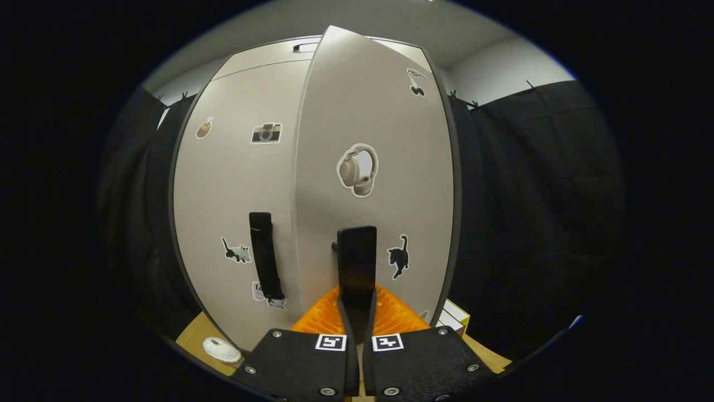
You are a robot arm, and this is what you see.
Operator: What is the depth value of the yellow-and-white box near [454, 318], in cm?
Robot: 14.7 cm
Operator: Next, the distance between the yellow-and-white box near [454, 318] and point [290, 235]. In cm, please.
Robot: 20.7 cm
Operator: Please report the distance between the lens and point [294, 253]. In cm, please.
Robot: 10.8 cm
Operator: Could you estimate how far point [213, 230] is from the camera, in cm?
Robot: 9.6 cm
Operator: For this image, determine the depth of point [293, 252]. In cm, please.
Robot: 11.0 cm
